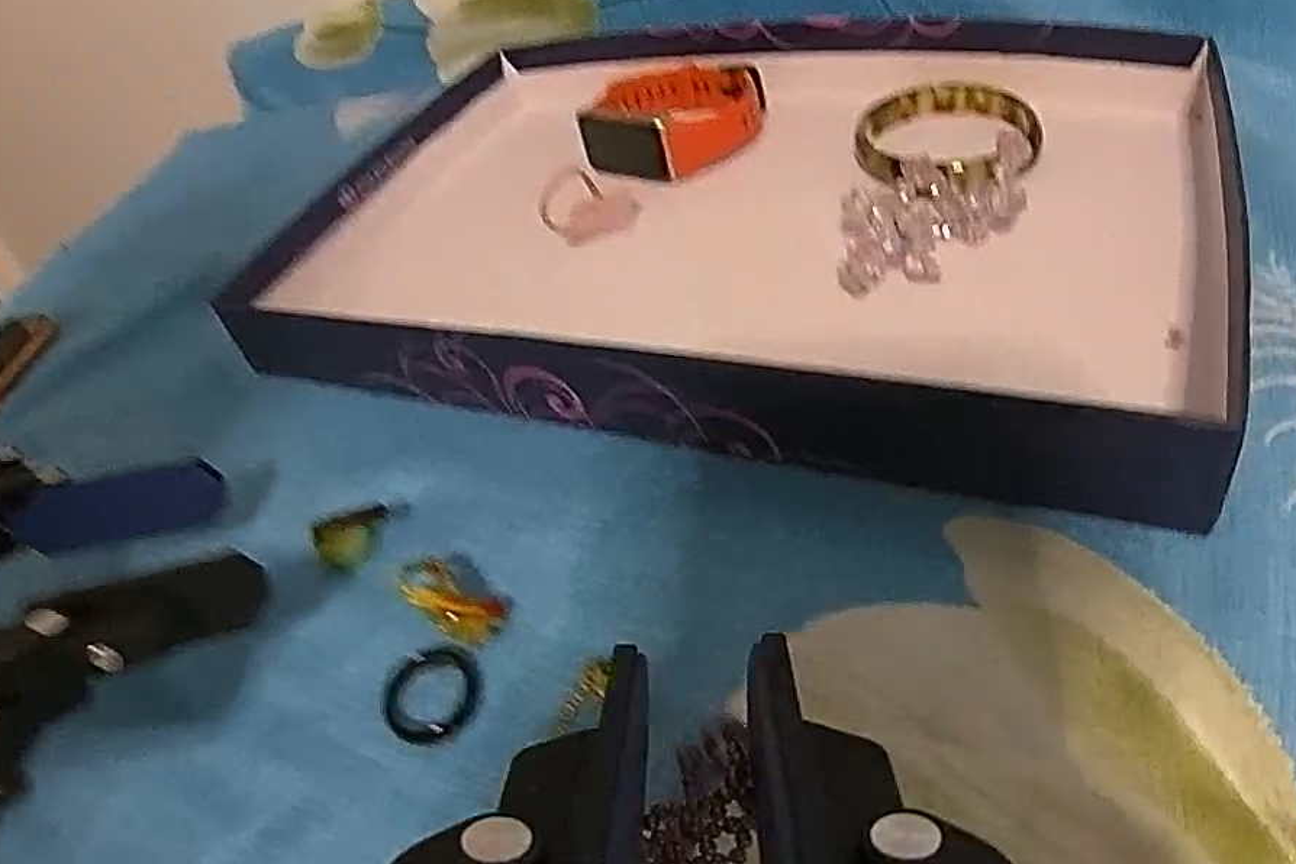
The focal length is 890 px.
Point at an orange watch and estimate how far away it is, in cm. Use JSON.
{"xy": [680, 132], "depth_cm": 28.3}
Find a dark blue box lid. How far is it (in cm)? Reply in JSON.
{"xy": [731, 408], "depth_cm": 19.0}
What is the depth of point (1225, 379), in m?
0.16
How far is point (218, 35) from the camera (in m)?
0.57
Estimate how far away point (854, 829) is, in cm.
8.0
